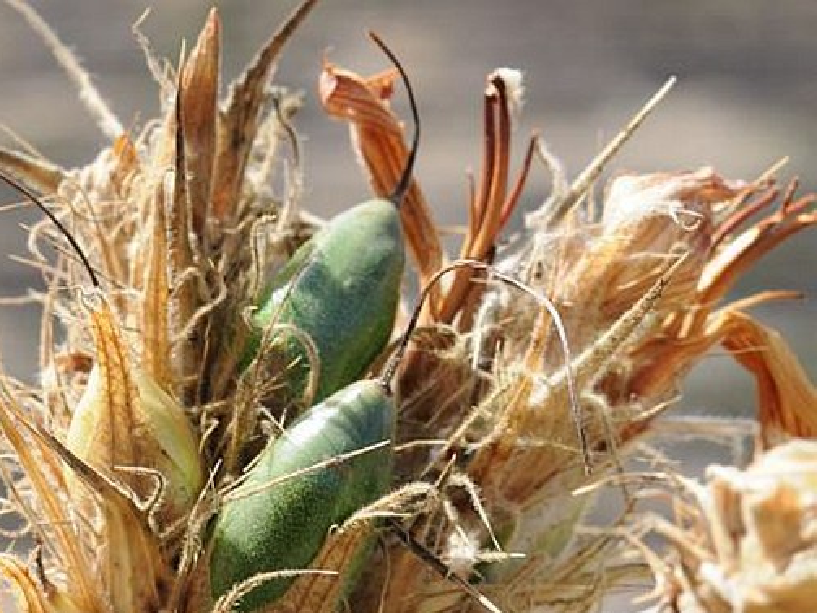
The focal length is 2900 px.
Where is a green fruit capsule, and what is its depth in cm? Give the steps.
Pixel: (340, 286)
Endpoints: (294, 384), (411, 88)
Size in the image = sqrt((411 - 294)**2 + (384 - 88)**2) = 318 px
Actual size ~ 2.8 cm
Distance from the camera = focal length * actual size / size in the image = 2900 * 2.8 / 318 = 25.5 cm
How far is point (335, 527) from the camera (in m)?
0.24
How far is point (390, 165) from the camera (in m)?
0.27
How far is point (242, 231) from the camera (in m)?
0.26
